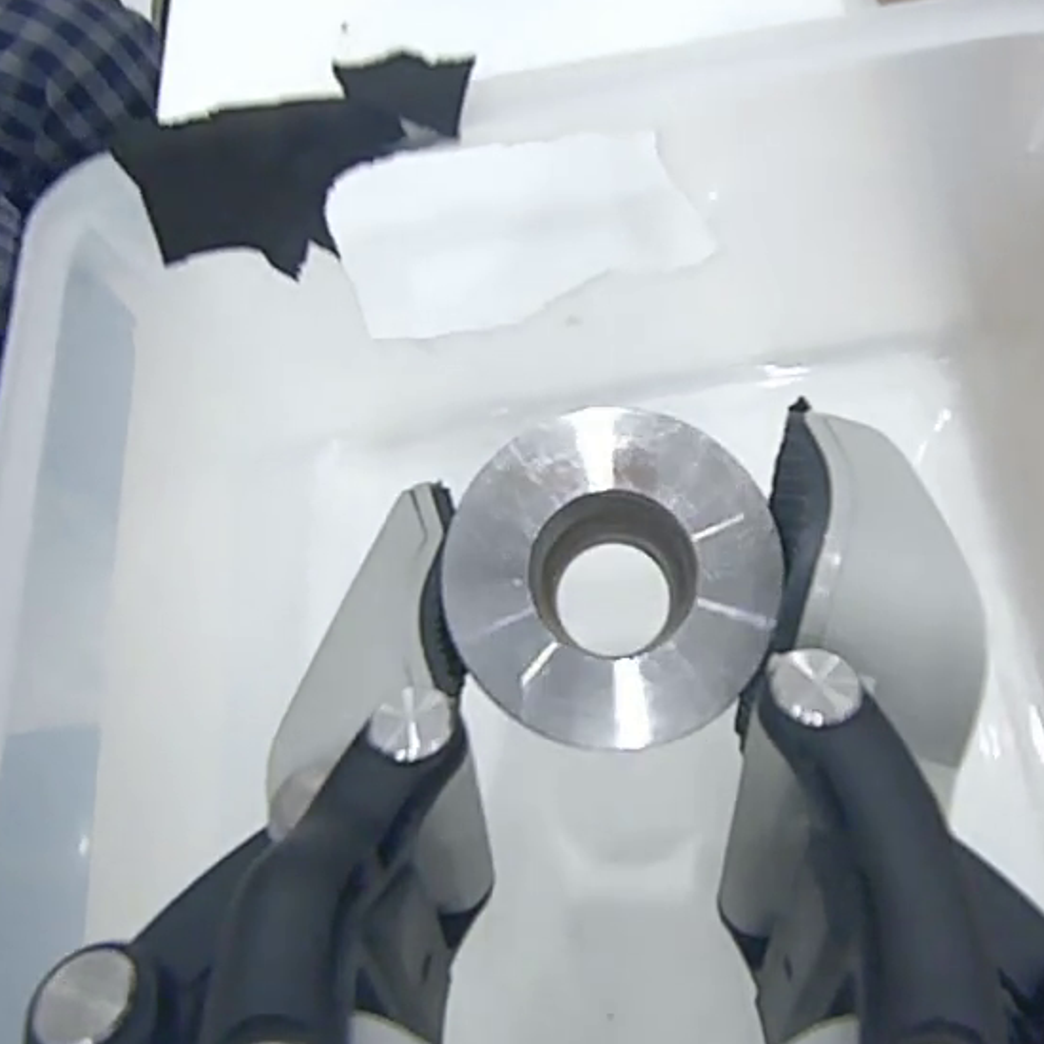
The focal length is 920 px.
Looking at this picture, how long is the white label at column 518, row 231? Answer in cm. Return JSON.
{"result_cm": 7.1}
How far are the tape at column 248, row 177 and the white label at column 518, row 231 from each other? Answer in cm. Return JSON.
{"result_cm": 5.0}
